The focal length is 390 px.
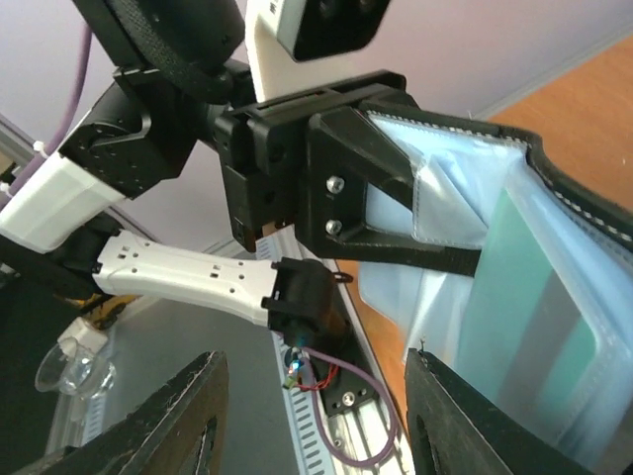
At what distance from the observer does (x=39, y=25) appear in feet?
1.577

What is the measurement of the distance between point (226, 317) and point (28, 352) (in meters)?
2.472

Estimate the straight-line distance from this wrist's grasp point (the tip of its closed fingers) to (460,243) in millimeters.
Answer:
67

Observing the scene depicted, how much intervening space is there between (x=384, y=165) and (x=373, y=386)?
383 mm

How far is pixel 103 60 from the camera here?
1.728 ft

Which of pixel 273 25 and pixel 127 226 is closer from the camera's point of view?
pixel 273 25

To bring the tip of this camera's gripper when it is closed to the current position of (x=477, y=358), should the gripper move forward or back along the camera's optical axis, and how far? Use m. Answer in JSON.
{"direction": "forward", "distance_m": 0.032}

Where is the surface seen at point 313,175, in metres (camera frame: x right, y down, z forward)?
(0.000, -0.024, 0.156)

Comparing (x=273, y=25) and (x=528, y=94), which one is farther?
(x=528, y=94)

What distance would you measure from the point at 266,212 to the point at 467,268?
8.3 cm

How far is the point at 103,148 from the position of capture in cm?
23.9

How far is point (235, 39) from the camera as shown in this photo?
0.651 feet

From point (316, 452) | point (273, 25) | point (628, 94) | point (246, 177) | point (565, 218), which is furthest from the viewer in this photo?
point (628, 94)

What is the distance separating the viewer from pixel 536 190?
0.096 meters

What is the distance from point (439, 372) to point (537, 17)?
754 millimetres

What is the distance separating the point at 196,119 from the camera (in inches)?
9.07

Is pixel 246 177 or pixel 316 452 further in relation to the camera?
pixel 316 452

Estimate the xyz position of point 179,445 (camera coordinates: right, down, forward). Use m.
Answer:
(-0.024, 0.038, 0.069)

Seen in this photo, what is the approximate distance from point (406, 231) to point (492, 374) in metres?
0.060

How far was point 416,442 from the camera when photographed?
0.290ft

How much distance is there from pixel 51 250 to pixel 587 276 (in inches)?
17.84

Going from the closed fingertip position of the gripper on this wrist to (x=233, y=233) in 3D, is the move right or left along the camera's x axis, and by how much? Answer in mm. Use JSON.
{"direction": "left", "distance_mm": 38}

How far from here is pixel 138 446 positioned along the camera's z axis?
0.055 m

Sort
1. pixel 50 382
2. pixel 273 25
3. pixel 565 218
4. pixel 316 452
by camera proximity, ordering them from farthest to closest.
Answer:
pixel 50 382 → pixel 316 452 → pixel 273 25 → pixel 565 218

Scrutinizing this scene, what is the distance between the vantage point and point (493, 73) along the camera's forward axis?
2.226 ft

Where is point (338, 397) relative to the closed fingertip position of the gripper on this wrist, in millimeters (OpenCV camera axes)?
(30, 163, 374)

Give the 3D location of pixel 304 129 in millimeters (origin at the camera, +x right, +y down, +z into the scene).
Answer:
(-4, -40, 149)
